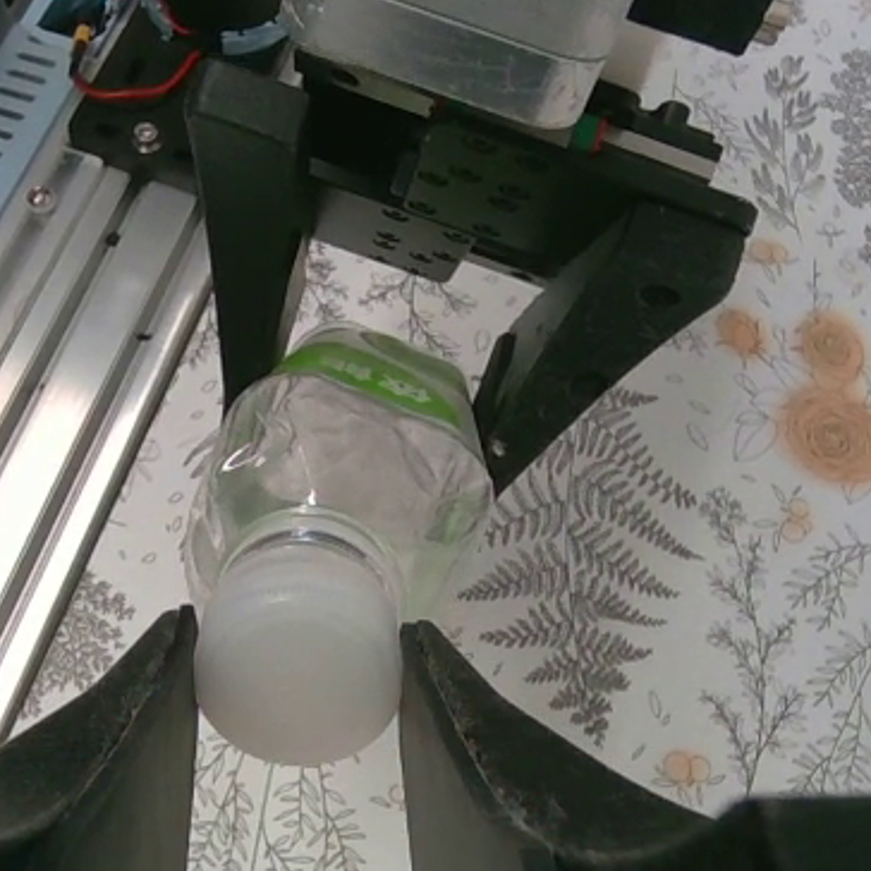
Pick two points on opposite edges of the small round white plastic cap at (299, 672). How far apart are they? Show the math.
Physical size: about 3.4 cm
Opposite edges: (299, 544), (299, 764)
Apparent size = 764 - 544 = 220 px
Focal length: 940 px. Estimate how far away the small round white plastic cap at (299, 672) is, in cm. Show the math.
Depth = focal length * physical size / apparent size = 940 * 3.4 / 220 = 14.5 cm
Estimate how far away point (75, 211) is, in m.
0.388
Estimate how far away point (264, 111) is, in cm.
16.5
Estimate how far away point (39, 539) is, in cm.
33.7
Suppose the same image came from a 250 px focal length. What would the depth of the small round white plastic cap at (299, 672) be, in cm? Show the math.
Depth = focal length * physical size / apparent size = 250 * 3.4 / 220 = 3.9 cm
